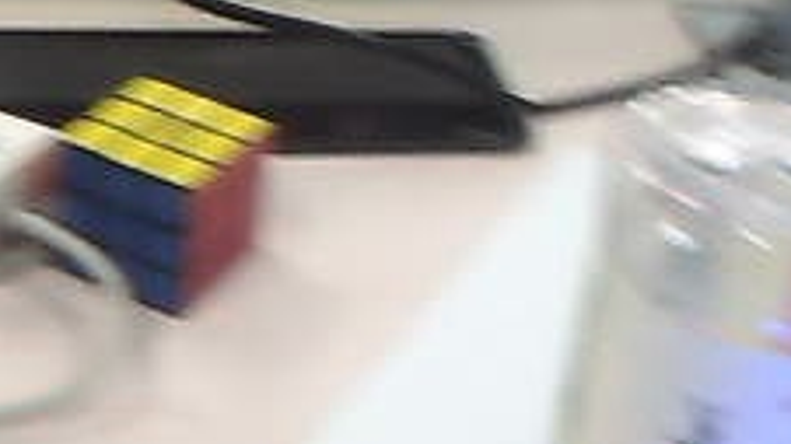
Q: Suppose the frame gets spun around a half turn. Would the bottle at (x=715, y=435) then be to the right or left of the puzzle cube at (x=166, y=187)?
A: left
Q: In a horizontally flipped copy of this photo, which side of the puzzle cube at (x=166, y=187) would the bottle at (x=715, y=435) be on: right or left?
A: left
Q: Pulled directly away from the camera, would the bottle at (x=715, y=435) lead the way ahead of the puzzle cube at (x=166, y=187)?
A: no
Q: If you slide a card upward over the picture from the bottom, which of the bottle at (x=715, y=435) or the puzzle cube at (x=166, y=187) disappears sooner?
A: the bottle
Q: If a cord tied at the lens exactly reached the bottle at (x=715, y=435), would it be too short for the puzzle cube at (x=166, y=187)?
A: yes
